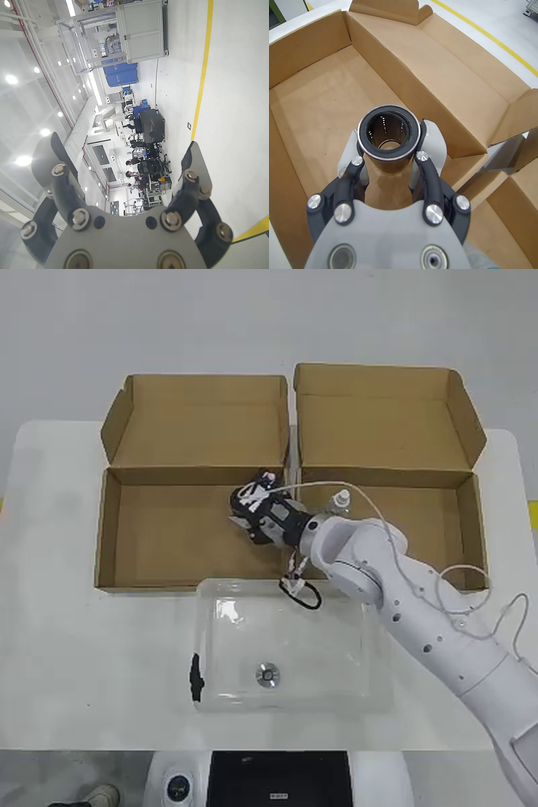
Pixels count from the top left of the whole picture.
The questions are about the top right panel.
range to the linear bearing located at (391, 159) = 3.7 inches.
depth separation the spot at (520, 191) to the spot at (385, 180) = 2.1 inches.
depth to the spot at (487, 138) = 5.3 inches.
